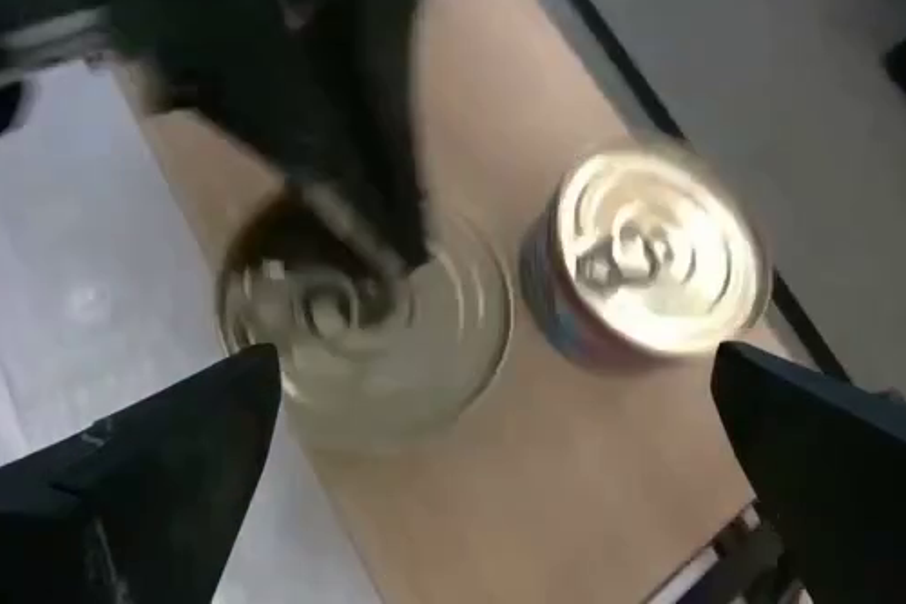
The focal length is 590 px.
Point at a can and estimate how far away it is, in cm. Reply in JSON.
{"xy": [645, 269], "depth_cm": 20.5}
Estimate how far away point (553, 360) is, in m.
0.21
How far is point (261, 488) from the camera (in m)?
0.31
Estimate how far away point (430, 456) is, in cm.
19.0
